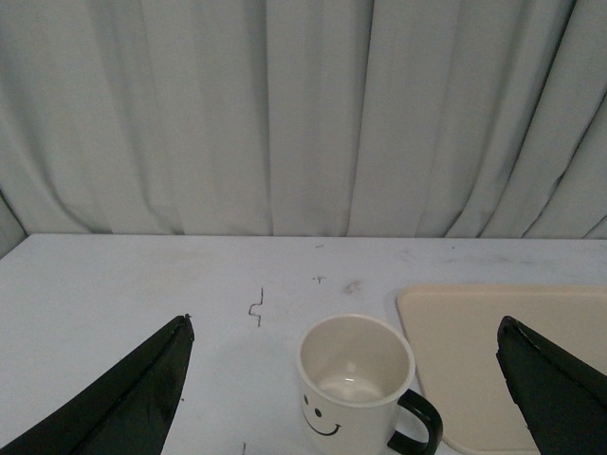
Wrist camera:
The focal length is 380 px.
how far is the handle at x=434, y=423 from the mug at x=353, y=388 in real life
around 4.4 inches
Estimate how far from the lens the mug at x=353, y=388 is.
around 14.7 inches
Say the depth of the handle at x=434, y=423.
around 10.7 inches
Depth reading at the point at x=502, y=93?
around 18.4 inches
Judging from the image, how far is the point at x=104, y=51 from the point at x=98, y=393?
around 18.8 inches
